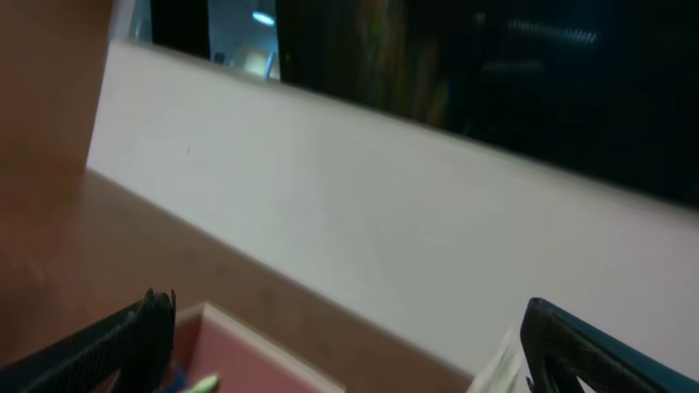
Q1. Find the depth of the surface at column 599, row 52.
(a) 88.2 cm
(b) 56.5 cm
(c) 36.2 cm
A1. b

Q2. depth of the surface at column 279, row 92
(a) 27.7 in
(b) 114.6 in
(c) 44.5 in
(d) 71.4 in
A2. a

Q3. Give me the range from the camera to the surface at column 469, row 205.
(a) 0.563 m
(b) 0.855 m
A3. a

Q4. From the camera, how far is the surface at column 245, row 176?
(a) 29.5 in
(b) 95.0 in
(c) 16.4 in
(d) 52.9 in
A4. a

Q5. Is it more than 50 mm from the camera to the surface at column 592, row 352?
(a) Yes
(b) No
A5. a

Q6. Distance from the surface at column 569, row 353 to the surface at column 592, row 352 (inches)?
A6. 0.3 in.

